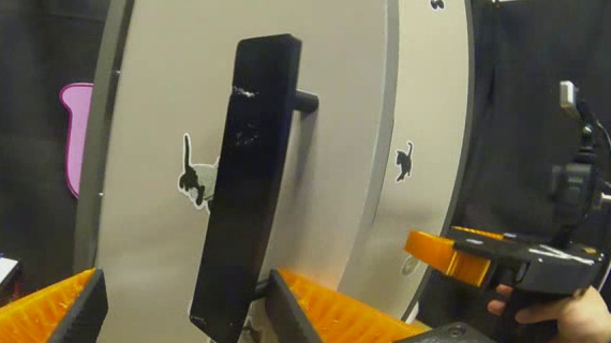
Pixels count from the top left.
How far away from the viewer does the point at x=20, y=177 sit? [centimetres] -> 46.5 centimetres
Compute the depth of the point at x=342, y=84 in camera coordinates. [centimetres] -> 13.4 centimetres
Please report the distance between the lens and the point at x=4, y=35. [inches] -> 14.8 inches
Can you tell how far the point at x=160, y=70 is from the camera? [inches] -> 8.4 inches
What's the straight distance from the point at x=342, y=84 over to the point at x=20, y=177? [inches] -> 24.5 inches
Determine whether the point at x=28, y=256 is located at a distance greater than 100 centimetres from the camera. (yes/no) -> no
